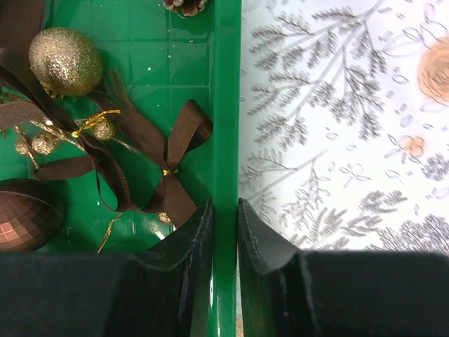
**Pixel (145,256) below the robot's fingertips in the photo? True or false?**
True.

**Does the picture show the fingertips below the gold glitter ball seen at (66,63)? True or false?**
True.

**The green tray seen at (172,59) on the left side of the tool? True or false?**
True

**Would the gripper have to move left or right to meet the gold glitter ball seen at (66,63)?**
Left, judging by the image.

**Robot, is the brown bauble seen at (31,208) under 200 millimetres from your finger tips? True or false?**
True

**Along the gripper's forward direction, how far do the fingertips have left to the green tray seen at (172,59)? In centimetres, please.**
The green tray seen at (172,59): 9.5 centimetres.

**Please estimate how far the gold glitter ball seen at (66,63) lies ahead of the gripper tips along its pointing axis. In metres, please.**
About 0.075 metres, forward only.

